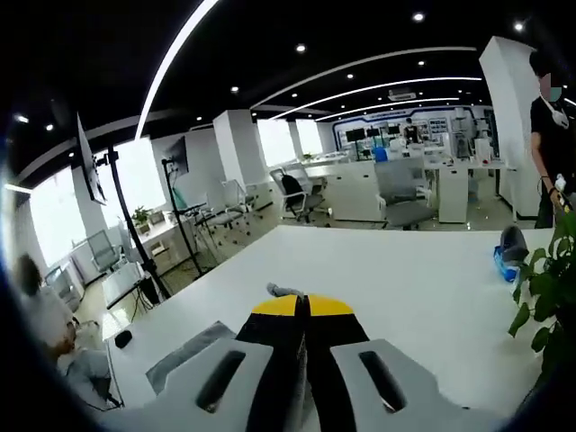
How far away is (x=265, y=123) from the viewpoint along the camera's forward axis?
16.475 ft

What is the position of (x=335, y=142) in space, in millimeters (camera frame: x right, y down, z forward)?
(1116, -2012, 5338)

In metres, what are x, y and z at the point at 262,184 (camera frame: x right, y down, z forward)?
(-0.768, -0.573, 4.076)

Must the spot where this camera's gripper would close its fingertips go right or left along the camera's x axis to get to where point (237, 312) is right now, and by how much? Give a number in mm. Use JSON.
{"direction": "left", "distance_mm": 204}

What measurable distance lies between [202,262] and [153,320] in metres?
2.17

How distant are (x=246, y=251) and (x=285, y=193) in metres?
1.59

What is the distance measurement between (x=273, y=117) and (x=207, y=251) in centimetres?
423.8

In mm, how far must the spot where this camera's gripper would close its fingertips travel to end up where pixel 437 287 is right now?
510

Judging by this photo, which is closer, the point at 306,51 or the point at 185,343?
the point at 185,343

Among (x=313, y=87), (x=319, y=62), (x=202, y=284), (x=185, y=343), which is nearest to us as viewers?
(x=185, y=343)

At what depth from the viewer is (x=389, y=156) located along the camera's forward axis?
264.0 cm

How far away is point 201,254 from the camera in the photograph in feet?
9.05

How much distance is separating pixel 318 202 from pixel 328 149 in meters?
3.30

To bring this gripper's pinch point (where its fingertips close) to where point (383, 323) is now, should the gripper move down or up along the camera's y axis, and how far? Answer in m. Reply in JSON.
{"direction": "down", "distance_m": 0.224}

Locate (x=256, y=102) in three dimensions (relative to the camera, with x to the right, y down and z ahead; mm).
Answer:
(-1011, -2690, 4113)

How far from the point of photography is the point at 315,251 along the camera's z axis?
2.625ft

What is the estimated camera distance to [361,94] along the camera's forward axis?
4647mm

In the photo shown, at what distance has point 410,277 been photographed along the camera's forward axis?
490mm

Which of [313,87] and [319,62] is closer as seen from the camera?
[319,62]

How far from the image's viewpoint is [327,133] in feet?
17.32

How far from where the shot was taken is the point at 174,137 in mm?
3963

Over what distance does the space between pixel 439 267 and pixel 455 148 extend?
2762mm

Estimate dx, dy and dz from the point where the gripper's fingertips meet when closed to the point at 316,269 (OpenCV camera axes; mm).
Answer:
(57, 163, 548)

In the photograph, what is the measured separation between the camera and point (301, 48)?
2177 mm

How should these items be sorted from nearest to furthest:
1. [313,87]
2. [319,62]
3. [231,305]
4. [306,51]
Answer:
[231,305] < [306,51] < [319,62] < [313,87]

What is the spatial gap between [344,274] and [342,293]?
0.10m

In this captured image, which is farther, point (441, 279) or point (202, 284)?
point (202, 284)
